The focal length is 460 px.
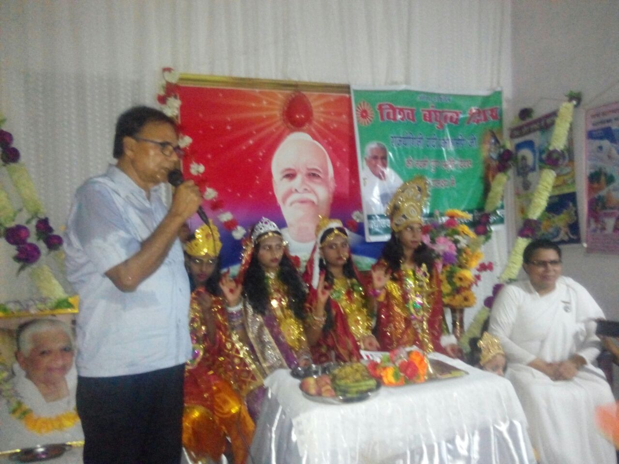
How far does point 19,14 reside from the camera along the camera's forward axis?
129 inches

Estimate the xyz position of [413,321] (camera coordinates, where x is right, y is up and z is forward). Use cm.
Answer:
(68, -59, 304)

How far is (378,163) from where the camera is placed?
407 centimetres

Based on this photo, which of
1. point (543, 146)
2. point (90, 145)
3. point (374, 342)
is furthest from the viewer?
point (543, 146)

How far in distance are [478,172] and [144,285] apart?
3603 millimetres

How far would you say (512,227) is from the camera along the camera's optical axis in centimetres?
453

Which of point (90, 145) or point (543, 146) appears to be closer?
point (90, 145)

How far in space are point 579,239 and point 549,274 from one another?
41.1 inches

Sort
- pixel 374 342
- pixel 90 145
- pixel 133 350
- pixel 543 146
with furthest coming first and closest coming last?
pixel 543 146 → pixel 90 145 → pixel 374 342 → pixel 133 350

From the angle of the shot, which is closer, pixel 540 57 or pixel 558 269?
pixel 558 269

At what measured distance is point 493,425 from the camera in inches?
77.0

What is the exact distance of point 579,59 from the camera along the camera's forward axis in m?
3.79

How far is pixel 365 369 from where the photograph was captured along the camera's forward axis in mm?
1969

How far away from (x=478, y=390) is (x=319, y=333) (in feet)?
3.66

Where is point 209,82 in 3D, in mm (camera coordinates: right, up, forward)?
(-786, 1174, 3637)

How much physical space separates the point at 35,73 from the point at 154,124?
88.5 inches

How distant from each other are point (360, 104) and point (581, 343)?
249 centimetres

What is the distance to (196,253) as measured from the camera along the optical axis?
2.79m

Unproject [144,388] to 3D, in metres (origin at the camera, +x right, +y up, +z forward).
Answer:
(-0.59, -0.56, 1.65)

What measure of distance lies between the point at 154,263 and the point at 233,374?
4.58 ft

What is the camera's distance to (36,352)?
3.00m

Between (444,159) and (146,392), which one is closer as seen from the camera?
(146,392)

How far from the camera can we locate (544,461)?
266 centimetres
